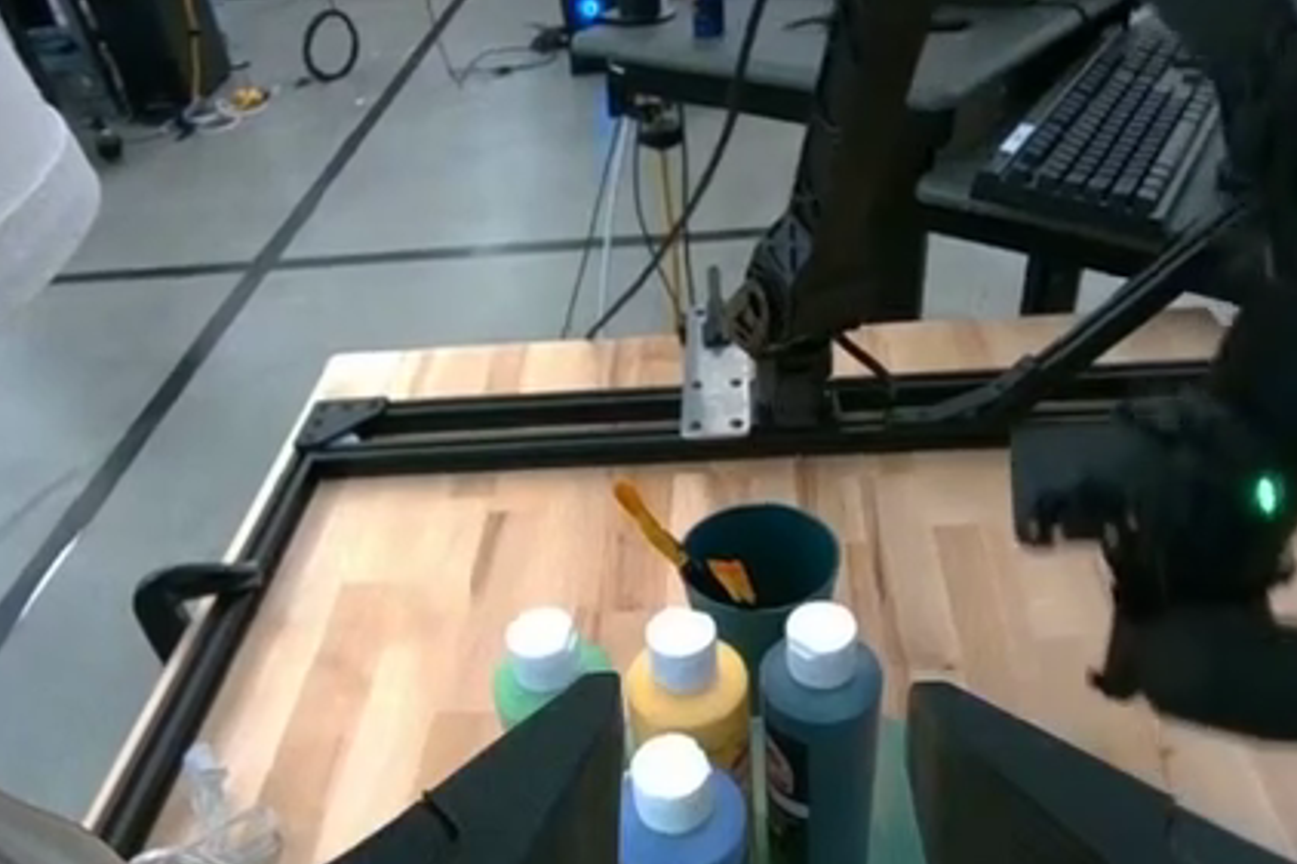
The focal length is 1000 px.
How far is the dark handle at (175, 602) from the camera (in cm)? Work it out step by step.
True size: about 7.1 cm
Opposite edges: (141, 631), (225, 563)
Size in the image = sqrt((225 - 141)^2 + (631 - 563)^2) = 108 px
Distance = focal length * true size / size in the image = 1000 * 7.1 / 108 = 65.7 cm
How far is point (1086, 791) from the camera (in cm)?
7.7
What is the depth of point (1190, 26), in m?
0.33
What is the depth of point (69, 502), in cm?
224.4
